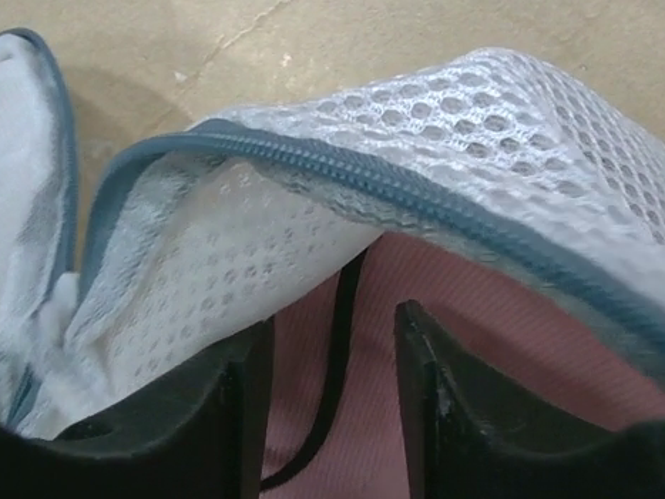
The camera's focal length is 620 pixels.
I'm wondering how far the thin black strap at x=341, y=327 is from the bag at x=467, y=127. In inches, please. Approx. 3.4 inches
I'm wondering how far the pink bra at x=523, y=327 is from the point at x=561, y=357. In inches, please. Approx. 0.5 inches
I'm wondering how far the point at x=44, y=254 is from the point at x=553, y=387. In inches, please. Approx. 5.2 inches
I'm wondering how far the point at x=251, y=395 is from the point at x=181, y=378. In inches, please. Approx. 0.7 inches
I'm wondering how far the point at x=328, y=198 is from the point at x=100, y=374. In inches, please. Approx. 2.2 inches
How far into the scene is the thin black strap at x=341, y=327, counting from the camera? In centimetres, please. Approx. 17.7 centimetres
